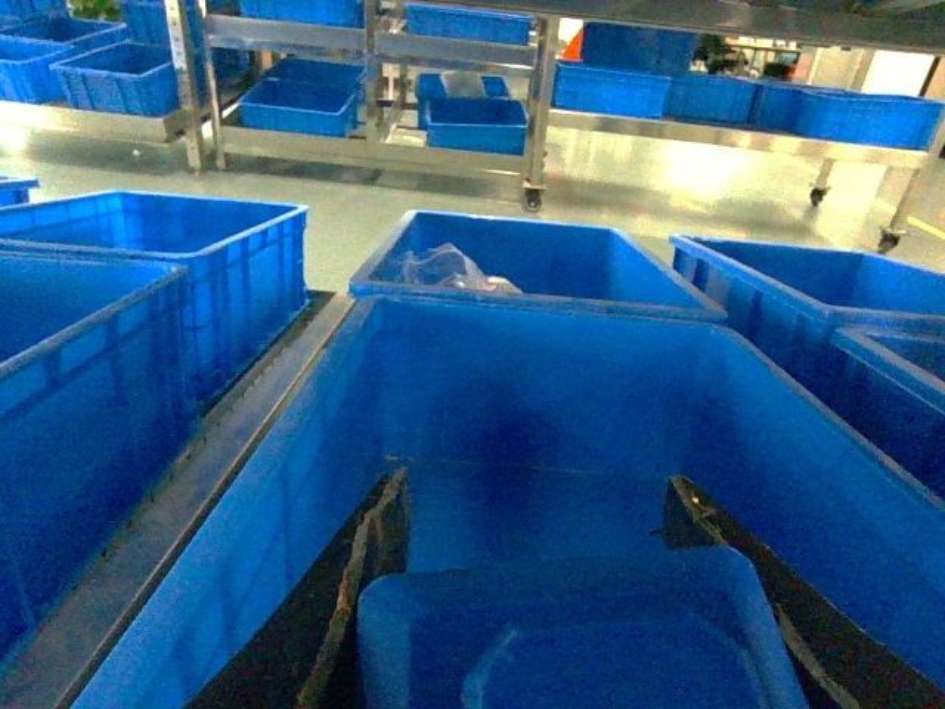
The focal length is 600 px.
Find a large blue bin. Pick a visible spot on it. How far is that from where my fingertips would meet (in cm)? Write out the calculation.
Where the fingertips would meet: pixel (537, 504), depth ≈ 10.0 cm
Large blue bin: pixel (566, 265), depth ≈ 97.8 cm
Forward = object depth - fingertip depth = 97.8 - 10.0 = 87.8 cm
Right of the fingertips ≈ 12.3 cm
Down from the fingertips ≈ -19.6 cm
Distance = √(forward² + right² + down²) = √(87.8² + 12.3² + (-19.6)²) = 90.8 cm
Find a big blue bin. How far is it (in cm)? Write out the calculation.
Location: (671, 628)
Opposite edges: (359, 628), (777, 628)
Span in the image = 777 - 359 = 418 px
True span ≈ 4.6 cm
Depth = focal length · true span / span in the image = 600 · 4.6 / 418 = 6.6 cm
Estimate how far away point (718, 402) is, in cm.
49.7
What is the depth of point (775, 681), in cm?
6.5
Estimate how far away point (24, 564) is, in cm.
34.4
